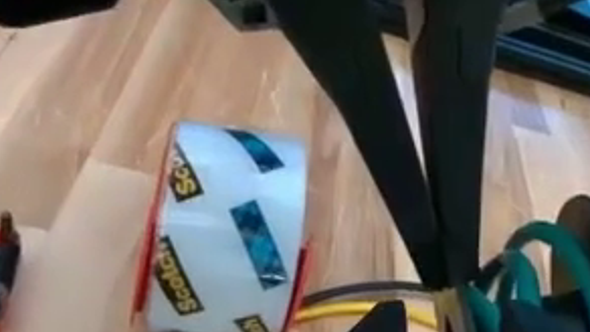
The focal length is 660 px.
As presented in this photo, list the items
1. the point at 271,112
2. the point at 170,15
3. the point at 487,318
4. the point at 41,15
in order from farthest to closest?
the point at 170,15
the point at 271,112
the point at 41,15
the point at 487,318

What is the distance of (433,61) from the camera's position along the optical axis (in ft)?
0.396

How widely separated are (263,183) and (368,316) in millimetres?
147

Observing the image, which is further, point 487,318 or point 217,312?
point 217,312

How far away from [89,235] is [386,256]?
0.150 m

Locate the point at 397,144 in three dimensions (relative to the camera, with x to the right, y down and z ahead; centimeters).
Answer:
(2.0, -0.4, 12.4)

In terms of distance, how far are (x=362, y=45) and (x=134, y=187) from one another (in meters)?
0.248

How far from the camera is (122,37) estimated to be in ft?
1.459

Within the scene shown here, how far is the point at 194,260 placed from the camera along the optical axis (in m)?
0.225

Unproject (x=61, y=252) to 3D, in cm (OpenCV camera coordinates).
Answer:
(-10.4, 3.9, 30.8)

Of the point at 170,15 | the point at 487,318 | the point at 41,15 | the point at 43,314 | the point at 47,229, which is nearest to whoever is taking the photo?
the point at 487,318

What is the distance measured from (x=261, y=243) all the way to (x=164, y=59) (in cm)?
24.3

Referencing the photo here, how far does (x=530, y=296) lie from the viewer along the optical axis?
129 millimetres

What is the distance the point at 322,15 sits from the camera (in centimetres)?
11.9

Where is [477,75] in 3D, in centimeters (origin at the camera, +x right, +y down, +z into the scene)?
(3.5, -1.7, 12.2)

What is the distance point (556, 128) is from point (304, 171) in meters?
0.330

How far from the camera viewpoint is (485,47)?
0.121 meters

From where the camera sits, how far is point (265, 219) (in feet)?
0.752

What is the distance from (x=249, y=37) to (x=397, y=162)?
37.5cm

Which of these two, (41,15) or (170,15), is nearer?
(41,15)

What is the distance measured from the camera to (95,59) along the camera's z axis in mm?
421

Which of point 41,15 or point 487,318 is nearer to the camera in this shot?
point 487,318

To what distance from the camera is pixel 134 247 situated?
318 mm
